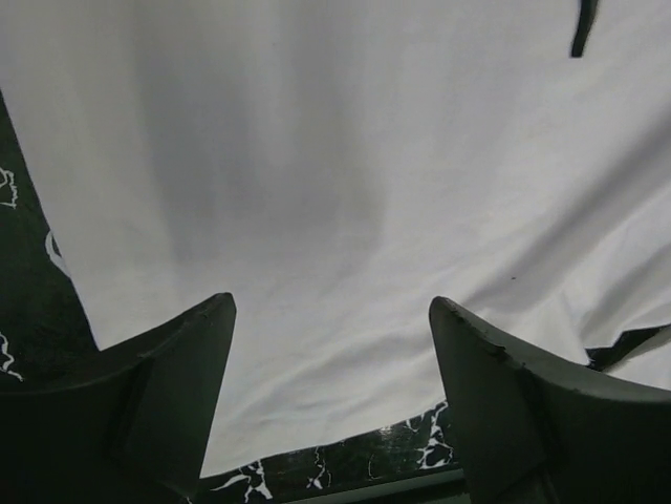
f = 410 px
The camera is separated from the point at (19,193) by 0.14m.
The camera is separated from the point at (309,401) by 0.23m.
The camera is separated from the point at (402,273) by 0.20m.
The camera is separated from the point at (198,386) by 0.11m.
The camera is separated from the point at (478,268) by 0.21m.
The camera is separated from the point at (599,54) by 0.17m.
